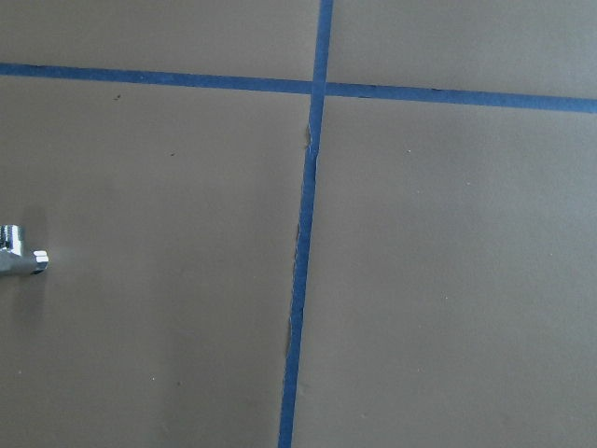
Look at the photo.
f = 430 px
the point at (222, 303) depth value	33.4 centimeters.
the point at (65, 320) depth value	34.3 centimeters.
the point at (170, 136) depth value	34.1 centimeters.
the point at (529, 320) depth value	31.7 centimeters.
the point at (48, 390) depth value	34.2 centimeters.
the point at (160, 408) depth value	33.5 centimeters.
